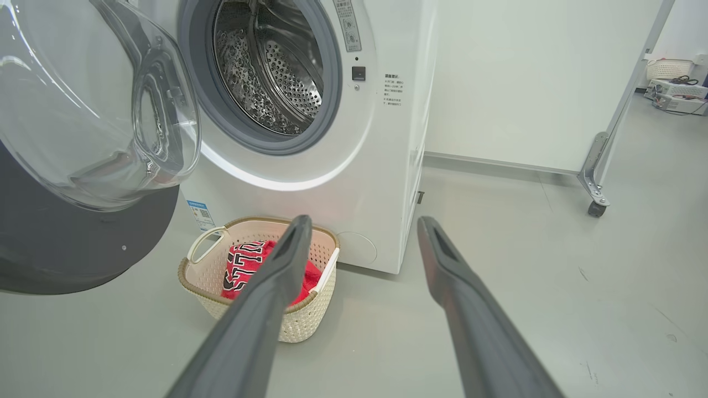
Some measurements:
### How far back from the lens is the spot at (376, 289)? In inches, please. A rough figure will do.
Close to 25 inches.

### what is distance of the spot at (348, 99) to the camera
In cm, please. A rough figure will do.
46 centimetres from the camera.

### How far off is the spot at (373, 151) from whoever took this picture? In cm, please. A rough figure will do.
It's roughly 48 centimetres from the lens.

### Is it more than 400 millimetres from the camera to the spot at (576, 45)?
yep

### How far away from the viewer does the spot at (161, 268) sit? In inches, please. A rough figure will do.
Around 28 inches.

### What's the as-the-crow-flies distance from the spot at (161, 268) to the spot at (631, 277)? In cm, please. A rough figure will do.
It's about 121 centimetres.

